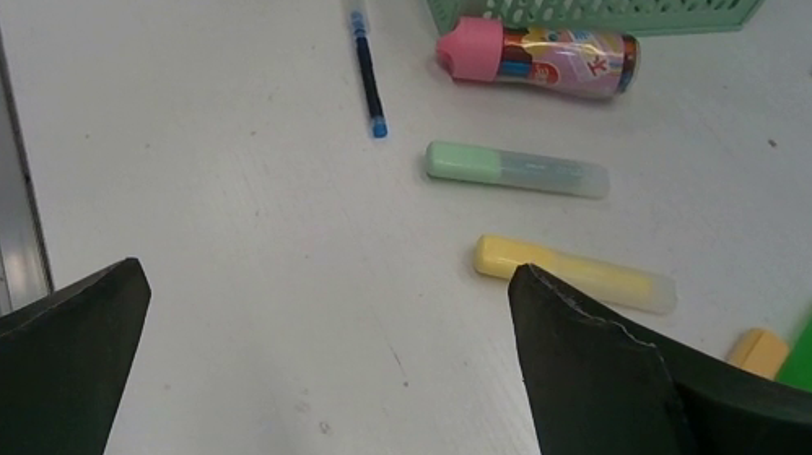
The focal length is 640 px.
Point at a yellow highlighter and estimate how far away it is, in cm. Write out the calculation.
Location: (607, 281)
Edge pixels: (475, 251), (675, 297)
Span in the image = sqrt((675 - 475)^2 + (297 - 251)^2) = 205 px
True span ≈ 12.0 cm
Distance = focal length * true span / span in the image = 640 * 12.0 / 205 = 37.5 cm
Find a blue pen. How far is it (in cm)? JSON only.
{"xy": [355, 0], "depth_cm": 49.1}
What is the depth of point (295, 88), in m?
0.43
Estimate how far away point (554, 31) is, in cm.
42.9
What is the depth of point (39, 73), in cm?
41.9
